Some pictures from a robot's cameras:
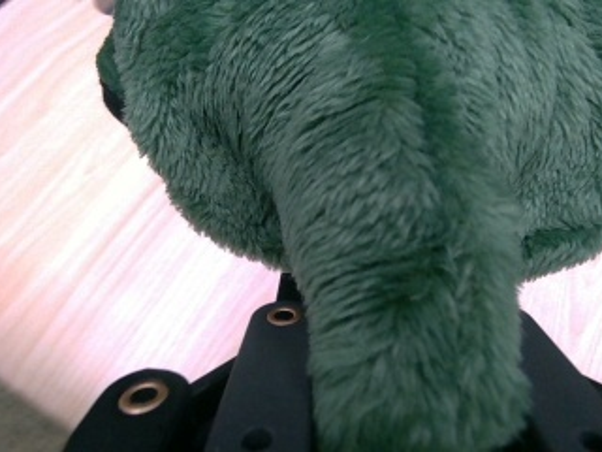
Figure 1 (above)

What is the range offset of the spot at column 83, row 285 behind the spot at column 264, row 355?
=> Subtracting the depth of the spot at column 264, row 355 from that of the spot at column 83, row 285 gives 20.0 cm.
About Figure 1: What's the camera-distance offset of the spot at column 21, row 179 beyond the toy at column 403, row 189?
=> Relative to the toy at column 403, row 189, the spot at column 21, row 179 is further back by 25.1 cm.
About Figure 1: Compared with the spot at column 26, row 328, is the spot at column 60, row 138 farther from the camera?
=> yep
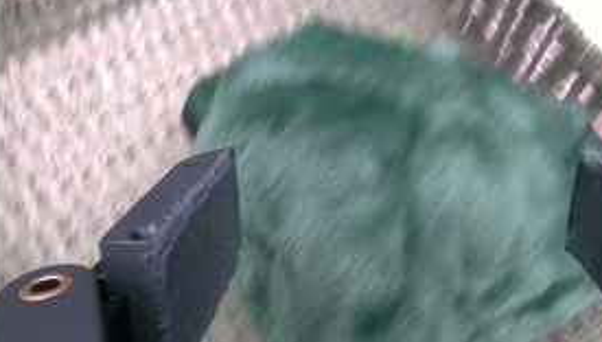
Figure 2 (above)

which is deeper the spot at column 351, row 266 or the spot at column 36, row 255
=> Between the spot at column 351, row 266 and the spot at column 36, row 255, the more distant from the lens is the spot at column 36, row 255.
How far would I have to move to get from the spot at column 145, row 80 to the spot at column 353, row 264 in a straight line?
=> The estimated distance from the spot at column 353, row 264 to the spot at column 145, row 80 is 14.7 cm.
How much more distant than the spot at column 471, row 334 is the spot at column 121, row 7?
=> The additional distance from the camera to the spot at column 121, row 7, beyond the spot at column 471, row 334, is 9.6 cm.
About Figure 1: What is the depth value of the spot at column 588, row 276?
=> By my estimate, the spot at column 588, row 276 is 26.3 cm from the camera.
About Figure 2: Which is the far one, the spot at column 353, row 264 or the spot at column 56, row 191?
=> Comparing the spot at column 353, row 264 with the spot at column 56, row 191, the object at greater depth is the spot at column 56, row 191.
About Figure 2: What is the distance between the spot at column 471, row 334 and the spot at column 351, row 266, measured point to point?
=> distance from the spot at column 471, row 334 to the spot at column 351, row 266 is roughly 5.2 cm
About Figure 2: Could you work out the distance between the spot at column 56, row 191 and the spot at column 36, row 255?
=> As the crow flies, the spot at column 56, row 191 to the spot at column 36, row 255 is 2.9 cm.
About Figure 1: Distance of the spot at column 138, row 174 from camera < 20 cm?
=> nope
